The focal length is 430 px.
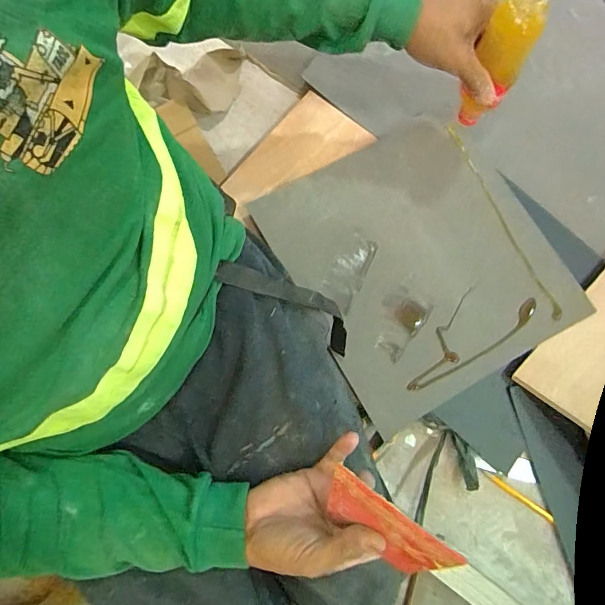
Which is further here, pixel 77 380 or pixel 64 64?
pixel 77 380

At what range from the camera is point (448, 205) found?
63.9cm

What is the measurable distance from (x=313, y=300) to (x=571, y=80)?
629 millimetres

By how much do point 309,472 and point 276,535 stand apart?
0.070 meters

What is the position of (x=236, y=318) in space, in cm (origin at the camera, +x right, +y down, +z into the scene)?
(-6.7, 1.7, 44.6)

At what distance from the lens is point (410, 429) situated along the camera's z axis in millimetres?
605

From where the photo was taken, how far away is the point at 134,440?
1.413 feet

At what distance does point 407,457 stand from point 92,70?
1.858ft

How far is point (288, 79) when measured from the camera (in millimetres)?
722

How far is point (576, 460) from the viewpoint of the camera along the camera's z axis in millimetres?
610

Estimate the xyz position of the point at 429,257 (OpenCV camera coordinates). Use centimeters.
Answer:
(18.4, -6.5, 62.9)

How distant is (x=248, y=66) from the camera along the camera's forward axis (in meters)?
0.722

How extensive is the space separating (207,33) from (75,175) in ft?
0.955

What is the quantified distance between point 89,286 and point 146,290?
0.145 ft

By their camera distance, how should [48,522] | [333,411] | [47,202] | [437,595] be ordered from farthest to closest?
[437,595] > [333,411] > [48,522] > [47,202]

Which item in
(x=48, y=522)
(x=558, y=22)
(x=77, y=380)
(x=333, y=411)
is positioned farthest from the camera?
(x=558, y=22)

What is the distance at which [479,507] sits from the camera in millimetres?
587

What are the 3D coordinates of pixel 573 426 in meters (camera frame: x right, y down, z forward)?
(0.385, 0.176, 0.617)

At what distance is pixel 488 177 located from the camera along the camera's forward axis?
658 millimetres

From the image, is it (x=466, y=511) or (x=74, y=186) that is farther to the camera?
(x=466, y=511)

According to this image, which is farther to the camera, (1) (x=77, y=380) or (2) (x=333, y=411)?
(2) (x=333, y=411)

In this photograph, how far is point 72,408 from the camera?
12.69 inches

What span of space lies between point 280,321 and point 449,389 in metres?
0.282
